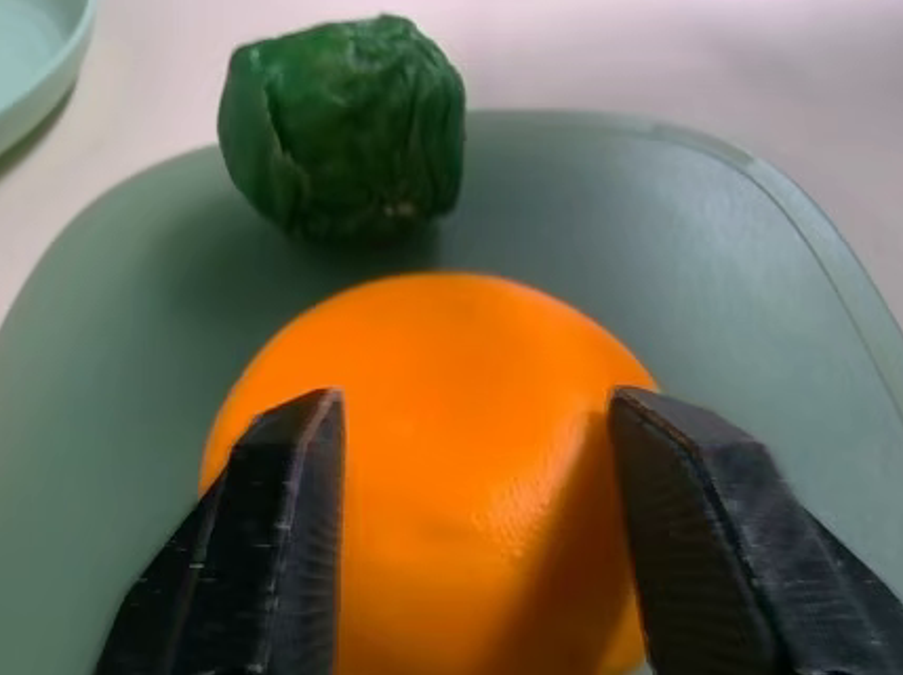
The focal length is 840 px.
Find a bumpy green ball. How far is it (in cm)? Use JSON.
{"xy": [342, 116], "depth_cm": 18.4}
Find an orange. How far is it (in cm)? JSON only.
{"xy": [487, 585], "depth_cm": 9.4}
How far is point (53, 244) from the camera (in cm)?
22.6
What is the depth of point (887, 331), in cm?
18.4
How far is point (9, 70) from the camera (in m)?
0.288
